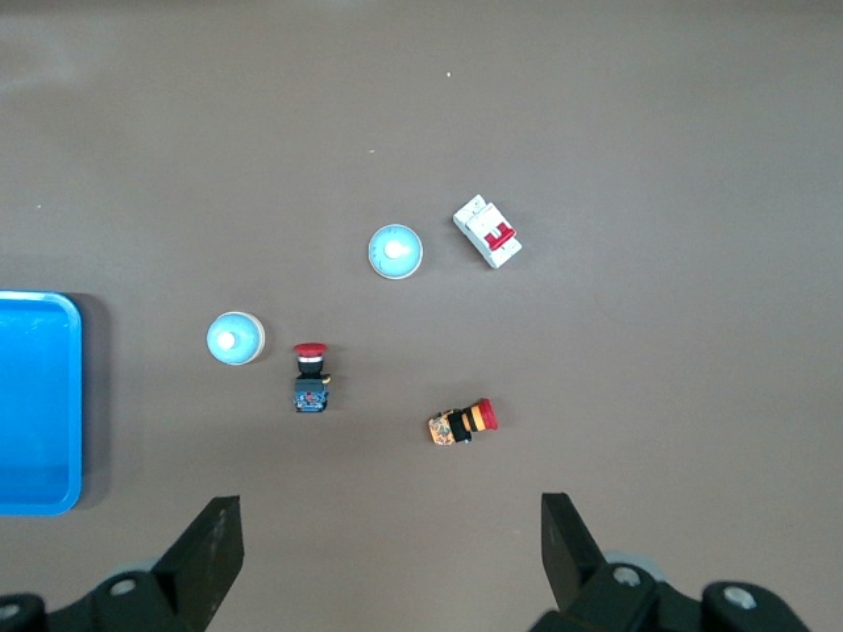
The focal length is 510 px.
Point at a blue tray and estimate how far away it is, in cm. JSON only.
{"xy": [40, 321], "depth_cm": 61.0}
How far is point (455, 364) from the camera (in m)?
0.62
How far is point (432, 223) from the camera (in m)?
0.61
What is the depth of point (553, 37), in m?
0.60
